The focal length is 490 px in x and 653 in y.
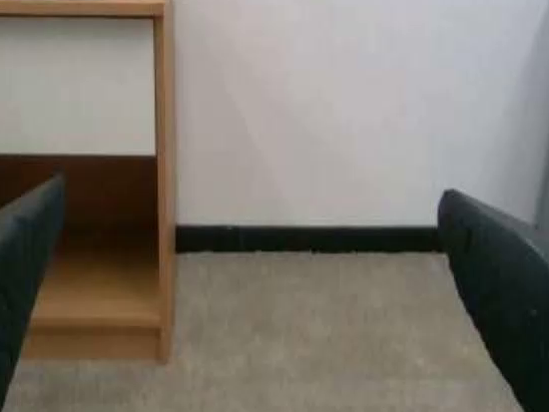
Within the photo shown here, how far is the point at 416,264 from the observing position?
1139mm

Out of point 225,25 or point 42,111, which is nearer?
point 42,111

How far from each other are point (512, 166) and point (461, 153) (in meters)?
0.122

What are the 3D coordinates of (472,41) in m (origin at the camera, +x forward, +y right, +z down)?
(1.069, 0.406, -0.256)

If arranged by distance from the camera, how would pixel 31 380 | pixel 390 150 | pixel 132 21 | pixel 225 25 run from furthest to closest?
pixel 390 150
pixel 225 25
pixel 31 380
pixel 132 21

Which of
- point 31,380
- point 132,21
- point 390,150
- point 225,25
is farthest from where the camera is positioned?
point 390,150

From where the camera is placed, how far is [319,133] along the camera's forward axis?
42.16 inches

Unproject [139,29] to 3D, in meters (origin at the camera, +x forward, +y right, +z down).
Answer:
(0.644, -0.182, -0.179)

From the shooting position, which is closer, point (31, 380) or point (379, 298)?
point (31, 380)

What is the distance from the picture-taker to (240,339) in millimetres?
872

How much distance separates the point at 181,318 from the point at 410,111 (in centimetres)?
58.5

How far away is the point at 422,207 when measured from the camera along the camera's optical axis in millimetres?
1153

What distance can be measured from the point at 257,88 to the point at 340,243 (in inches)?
12.90

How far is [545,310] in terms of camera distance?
0.110 m

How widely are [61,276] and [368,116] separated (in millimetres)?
671

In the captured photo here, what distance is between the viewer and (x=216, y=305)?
94.6cm

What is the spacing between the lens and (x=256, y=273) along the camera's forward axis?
105.0cm

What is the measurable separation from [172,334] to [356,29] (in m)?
0.586

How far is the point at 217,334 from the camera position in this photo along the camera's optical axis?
0.875 meters

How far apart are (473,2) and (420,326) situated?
1.661ft

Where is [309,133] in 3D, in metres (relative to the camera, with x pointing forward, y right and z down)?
(1.068, 0.071, -0.116)

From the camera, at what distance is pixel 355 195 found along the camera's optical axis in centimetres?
112.1
